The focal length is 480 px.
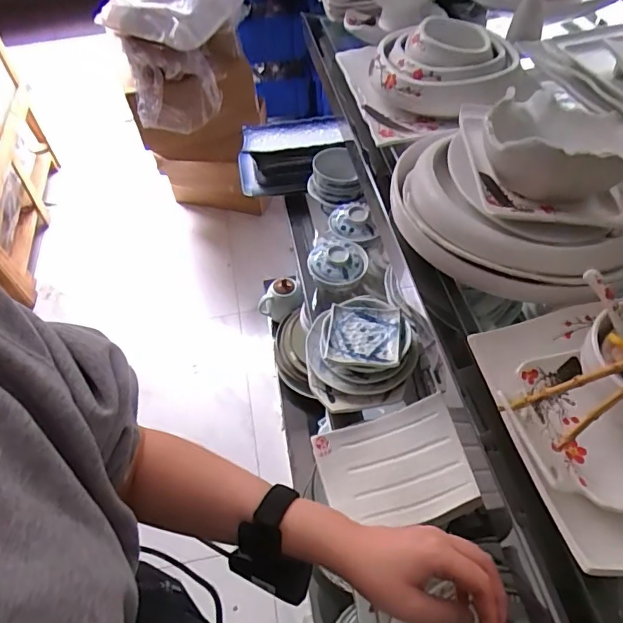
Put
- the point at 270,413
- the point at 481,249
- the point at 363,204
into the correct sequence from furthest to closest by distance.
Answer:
the point at 270,413, the point at 363,204, the point at 481,249

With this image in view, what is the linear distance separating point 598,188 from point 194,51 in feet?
5.149

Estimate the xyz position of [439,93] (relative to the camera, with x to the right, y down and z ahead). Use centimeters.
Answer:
(18.9, -32.0, 70.4)

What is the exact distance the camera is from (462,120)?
64.0 centimetres

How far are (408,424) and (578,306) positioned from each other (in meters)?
0.274

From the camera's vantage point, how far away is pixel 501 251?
19.45 inches

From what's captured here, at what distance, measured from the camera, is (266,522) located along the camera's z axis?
1.218ft

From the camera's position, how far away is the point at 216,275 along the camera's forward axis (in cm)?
209.3

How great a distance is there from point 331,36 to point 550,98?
0.639 metres

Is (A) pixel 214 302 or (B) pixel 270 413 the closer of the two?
(B) pixel 270 413

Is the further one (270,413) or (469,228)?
(270,413)

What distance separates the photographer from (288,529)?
14.78 inches

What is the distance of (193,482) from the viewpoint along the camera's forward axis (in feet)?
1.329

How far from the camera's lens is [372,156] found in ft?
2.463

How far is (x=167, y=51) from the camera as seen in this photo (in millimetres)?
1634

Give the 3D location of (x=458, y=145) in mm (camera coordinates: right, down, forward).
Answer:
(193, -219, 630)

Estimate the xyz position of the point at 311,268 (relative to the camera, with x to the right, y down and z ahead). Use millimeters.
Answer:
(-1, -88, 986)

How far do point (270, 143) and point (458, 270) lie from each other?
0.853 metres

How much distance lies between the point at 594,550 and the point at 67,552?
35.5 centimetres

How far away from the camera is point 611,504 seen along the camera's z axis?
36.9 cm

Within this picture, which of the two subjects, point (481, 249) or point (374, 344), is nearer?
point (481, 249)

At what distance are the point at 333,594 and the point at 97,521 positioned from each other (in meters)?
1.085

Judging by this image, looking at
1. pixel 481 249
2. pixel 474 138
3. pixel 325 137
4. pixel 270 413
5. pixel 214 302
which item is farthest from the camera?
pixel 214 302
